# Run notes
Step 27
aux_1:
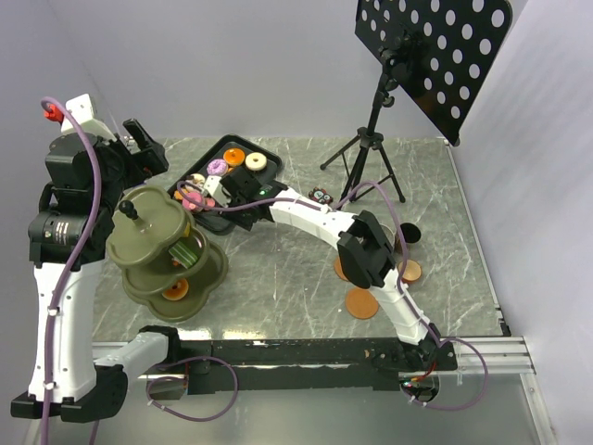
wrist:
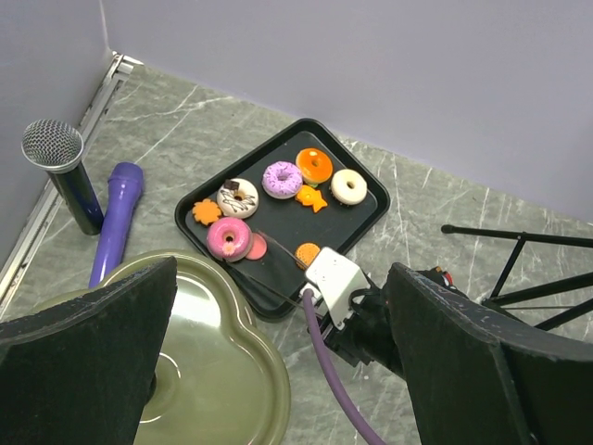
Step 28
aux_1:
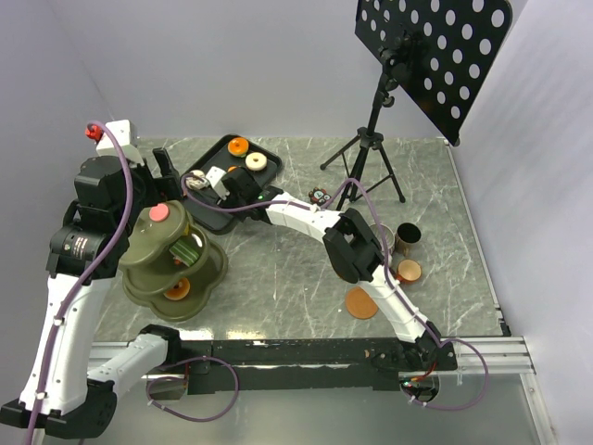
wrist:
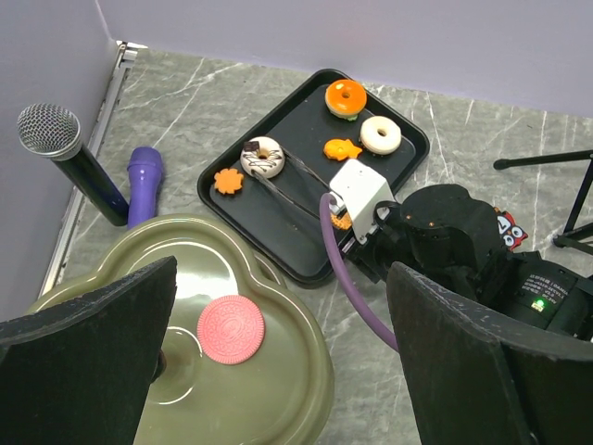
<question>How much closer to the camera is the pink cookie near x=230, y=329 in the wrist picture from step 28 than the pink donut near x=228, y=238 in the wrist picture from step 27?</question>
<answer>31.9 centimeters</answer>
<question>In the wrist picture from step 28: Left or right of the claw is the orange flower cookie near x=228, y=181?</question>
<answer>left</answer>
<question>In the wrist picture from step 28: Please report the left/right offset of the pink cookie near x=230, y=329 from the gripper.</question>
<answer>3.7 centimeters to the left</answer>
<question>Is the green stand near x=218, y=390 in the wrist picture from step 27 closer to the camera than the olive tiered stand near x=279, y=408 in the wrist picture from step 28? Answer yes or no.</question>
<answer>no</answer>
